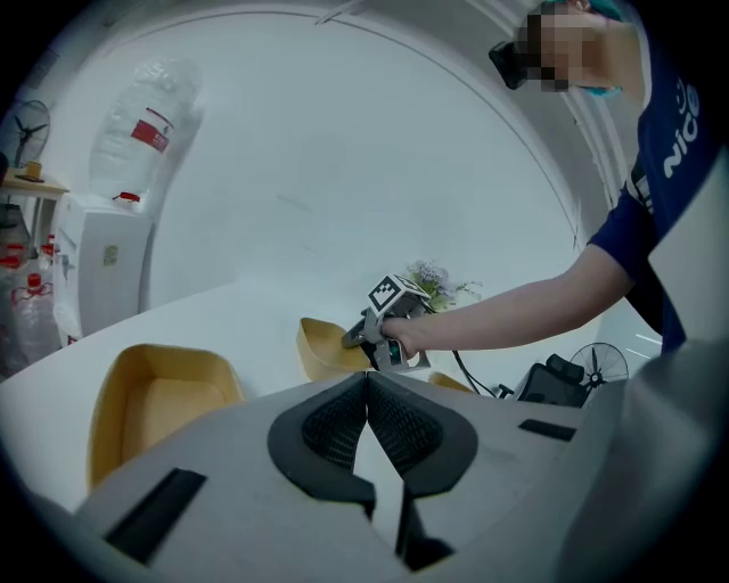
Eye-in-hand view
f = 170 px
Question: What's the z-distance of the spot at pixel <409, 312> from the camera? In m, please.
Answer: 0.301 meters

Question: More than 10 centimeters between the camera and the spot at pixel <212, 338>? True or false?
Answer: True

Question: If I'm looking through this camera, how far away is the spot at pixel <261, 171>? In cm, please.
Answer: 44.7 centimeters

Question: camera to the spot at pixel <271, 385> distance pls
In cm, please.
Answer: 20.9 centimeters

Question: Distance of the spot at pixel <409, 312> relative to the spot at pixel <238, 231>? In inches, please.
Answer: 22.2 inches

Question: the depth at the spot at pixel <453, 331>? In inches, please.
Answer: 9.5 inches

